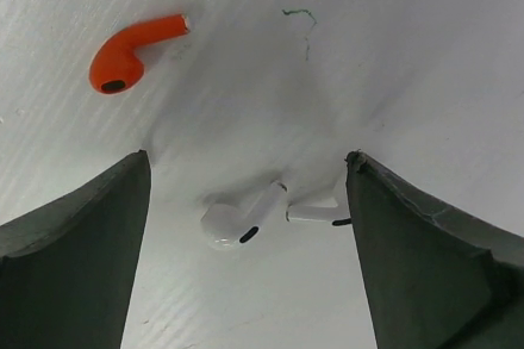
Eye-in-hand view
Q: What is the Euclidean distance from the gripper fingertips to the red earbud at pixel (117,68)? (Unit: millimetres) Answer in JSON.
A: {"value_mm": 50}
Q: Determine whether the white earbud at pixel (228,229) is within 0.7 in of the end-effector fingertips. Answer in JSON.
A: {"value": false}
